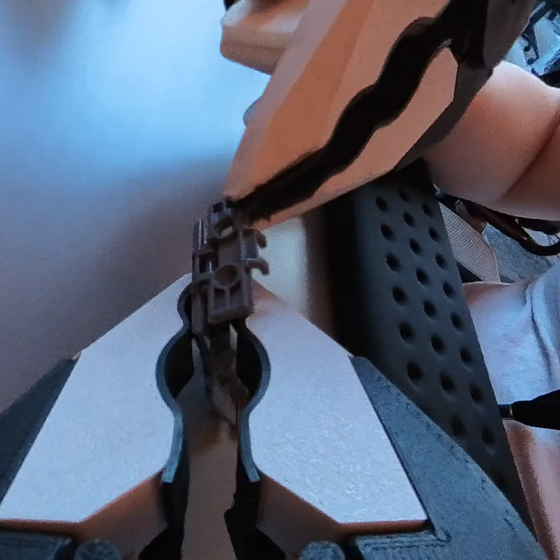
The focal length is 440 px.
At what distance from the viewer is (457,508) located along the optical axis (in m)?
0.067

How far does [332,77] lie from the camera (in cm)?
11.5

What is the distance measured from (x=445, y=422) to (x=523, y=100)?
0.229 m

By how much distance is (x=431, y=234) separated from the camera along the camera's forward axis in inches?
11.83

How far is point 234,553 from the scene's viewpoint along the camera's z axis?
14.1 centimetres

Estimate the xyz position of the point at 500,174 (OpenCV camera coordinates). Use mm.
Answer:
(151, -71, 345)

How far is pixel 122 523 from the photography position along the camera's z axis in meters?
0.061

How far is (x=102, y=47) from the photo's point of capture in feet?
0.758

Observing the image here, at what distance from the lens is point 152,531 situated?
70mm

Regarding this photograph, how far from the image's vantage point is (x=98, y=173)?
0.615 ft

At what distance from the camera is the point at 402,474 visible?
72 mm

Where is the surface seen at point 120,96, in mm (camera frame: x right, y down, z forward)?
(-83, -91, 220)

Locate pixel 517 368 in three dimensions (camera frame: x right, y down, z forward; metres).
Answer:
(0.149, 0.061, 0.306)

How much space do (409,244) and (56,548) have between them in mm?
245
